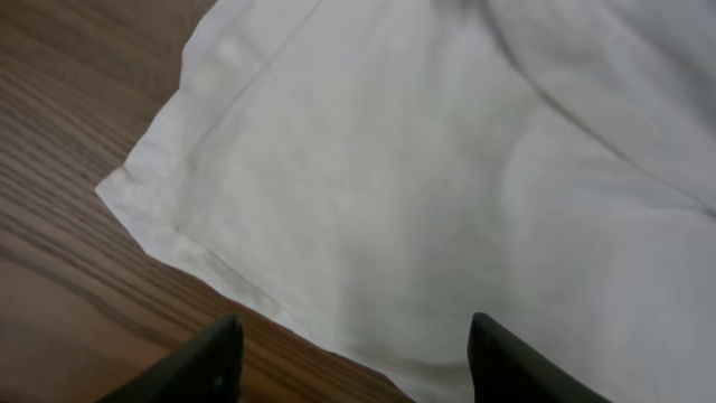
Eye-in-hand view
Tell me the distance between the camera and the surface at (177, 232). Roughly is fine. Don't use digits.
two hundred twenty-six millimetres

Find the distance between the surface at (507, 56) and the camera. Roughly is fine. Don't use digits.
two hundred eight millimetres

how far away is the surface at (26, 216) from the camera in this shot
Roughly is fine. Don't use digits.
two hundred sixteen millimetres

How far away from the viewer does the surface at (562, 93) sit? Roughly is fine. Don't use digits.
two hundred eighteen millimetres

